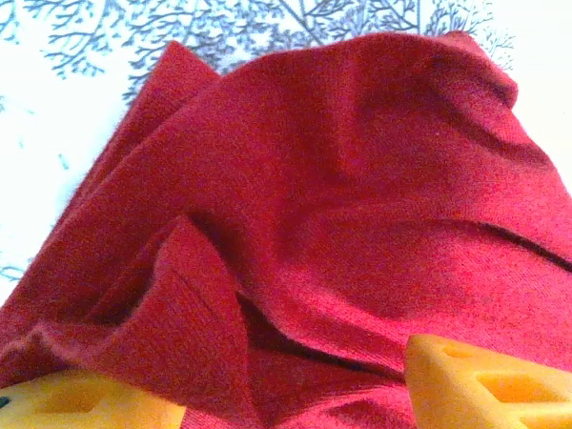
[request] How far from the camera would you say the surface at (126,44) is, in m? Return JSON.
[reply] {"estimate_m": 0.076}
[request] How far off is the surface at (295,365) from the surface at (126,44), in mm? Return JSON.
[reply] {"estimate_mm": 89}
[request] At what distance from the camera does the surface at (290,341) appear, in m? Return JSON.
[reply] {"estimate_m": 0.102}
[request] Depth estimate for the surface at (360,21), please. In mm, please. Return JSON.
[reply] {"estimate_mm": 92}
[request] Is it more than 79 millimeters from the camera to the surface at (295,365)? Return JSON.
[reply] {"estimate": true}
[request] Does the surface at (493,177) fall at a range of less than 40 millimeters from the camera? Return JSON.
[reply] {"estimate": false}
